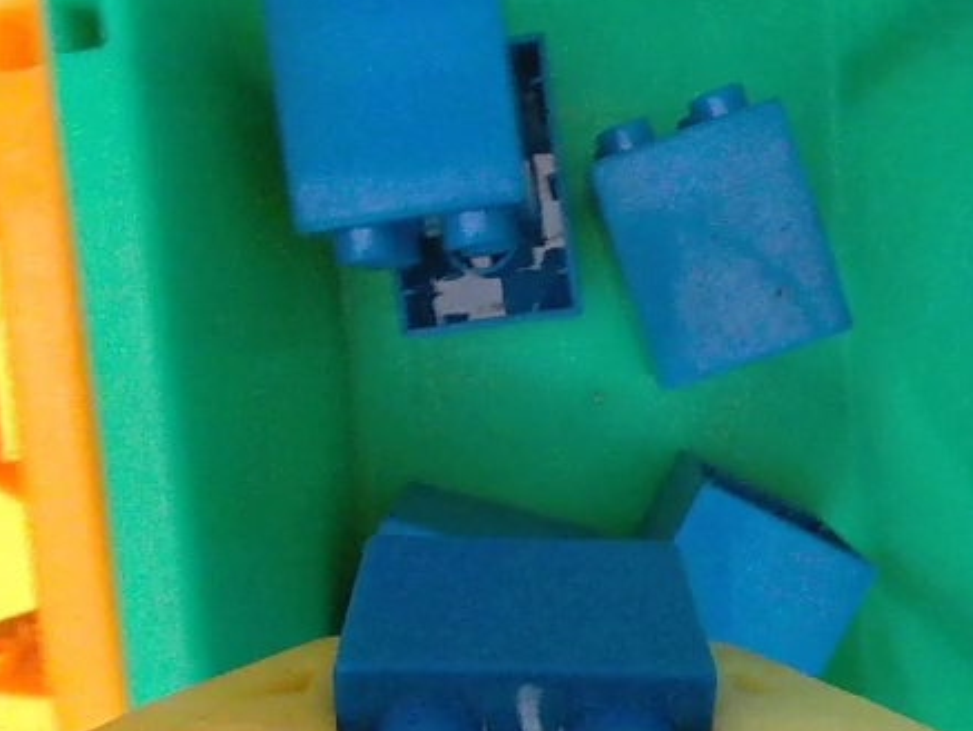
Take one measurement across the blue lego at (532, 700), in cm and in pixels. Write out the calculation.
Physical size ≈ 3.1 cm
Opposite edges: (335, 700), (715, 700)
Apparent size = 715 - 335 = 380 px
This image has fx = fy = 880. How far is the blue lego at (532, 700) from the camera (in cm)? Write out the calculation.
Depth = focal length × physical size / apparent size = 880 × 3.1 / 380 = 7.2 cm
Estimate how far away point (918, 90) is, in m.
0.129
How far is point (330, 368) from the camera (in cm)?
16.2
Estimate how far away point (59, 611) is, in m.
0.105
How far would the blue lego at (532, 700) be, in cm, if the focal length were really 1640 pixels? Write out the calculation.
Depth = focal length × physical size / apparent size = 1640 × 3.1 / 380 = 13.4 cm
